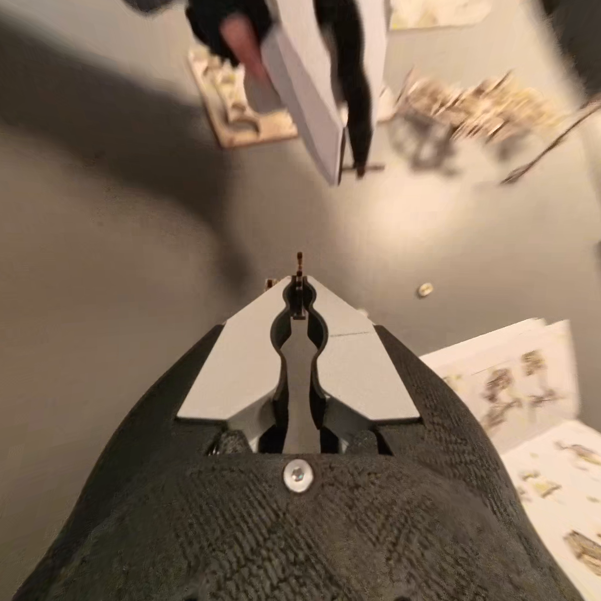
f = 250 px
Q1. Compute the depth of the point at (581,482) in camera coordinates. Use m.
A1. 0.170

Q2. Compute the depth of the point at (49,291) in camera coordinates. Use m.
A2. 0.158

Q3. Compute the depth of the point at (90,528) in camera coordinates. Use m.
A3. 0.047

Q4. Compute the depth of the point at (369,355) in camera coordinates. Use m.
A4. 0.083

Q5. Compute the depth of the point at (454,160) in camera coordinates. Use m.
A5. 0.246

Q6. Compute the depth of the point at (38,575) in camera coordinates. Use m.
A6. 0.041

